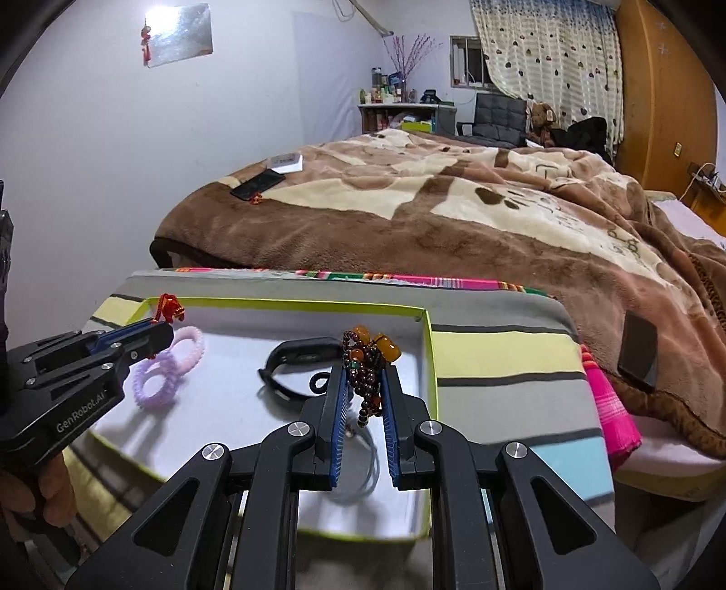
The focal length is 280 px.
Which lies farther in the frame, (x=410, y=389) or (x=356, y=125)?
(x=356, y=125)

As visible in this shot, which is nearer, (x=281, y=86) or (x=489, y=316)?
(x=489, y=316)

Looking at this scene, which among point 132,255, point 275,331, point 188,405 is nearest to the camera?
point 188,405

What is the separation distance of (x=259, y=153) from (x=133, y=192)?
837mm

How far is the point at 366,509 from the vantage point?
0.402 ft

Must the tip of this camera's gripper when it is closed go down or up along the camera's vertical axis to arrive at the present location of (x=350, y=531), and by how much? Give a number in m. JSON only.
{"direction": "down", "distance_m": 0.084}

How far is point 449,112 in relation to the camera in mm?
1838

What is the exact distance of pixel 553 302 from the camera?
0.227 meters

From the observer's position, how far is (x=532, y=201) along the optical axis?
1.894ft

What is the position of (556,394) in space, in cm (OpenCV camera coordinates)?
(14.3, 6.5, 16.0)

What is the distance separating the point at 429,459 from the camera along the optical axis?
6.6 cm

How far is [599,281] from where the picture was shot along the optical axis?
1.147 ft

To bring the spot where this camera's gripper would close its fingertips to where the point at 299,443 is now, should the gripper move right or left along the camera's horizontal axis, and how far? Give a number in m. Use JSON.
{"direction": "left", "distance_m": 0.018}

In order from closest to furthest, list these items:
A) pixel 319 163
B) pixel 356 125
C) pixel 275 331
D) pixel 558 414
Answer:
pixel 558 414
pixel 275 331
pixel 319 163
pixel 356 125

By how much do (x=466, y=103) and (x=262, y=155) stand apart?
5.775 feet

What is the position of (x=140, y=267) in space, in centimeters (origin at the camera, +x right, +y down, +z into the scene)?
(-118.0, -20.0, 114.2)

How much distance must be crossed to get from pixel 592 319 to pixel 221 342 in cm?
45.6

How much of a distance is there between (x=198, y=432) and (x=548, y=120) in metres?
2.419

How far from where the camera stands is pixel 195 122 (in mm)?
1060

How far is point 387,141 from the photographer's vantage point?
1.123 metres

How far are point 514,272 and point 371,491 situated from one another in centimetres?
38.1

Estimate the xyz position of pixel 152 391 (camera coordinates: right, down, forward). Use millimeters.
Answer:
(-172, 72, 175)

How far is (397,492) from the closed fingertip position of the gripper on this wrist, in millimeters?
71

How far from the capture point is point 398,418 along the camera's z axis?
7.9cm

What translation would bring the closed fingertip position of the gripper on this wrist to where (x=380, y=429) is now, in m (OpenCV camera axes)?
(0.010, 0.040, 0.031)

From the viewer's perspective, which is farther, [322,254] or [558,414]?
[322,254]

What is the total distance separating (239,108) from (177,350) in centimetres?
166.5
